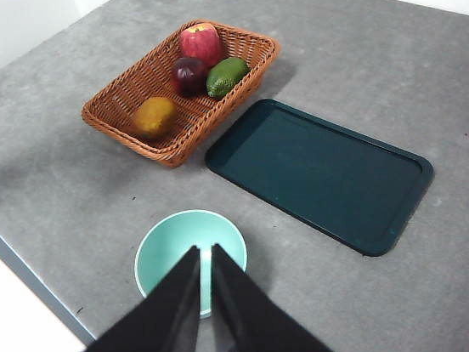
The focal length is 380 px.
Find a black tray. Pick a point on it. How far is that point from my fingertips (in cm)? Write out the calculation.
Where the fingertips would meet: at (206, 257), depth ≈ 12.3 cm
Black tray: at (345, 183), depth ≈ 49.2 cm
Ahead = object depth - fingertip depth = 49.2 - 12.3 = 36.9 cm
Right of the fingertips ≈ 18.0 cm
Down from the fingertips ≈ -0.7 cm
Distance = sqrt(ahead^2 + right^2 + down^2) = sqrt(36.9^2 + 18.0^2 + (-0.7)^2) = 41.1 cm
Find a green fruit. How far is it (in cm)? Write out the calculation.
Position in the image: (232, 69)
Edge pixels: (207, 92), (240, 59)
Span in the image = sqrt((240 - 207)^2 + (92 - 59)^2) = 47 px
Physical span ≈ 7.2 cm
Distance from the camera = focal length * physical span / span in the image = 380 * 7.2 / 47 = 58.2 cm
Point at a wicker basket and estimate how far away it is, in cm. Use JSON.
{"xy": [107, 111], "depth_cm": 59.7}
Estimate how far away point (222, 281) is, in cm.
9.7
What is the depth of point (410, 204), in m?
0.457
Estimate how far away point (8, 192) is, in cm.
56.8
